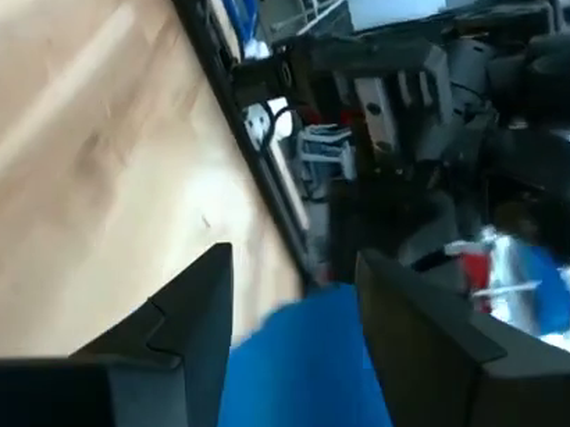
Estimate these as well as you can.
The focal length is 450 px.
Measured from the fingertips, the blue cloth at pixel column 302, row 388 is 2.6 inches away.
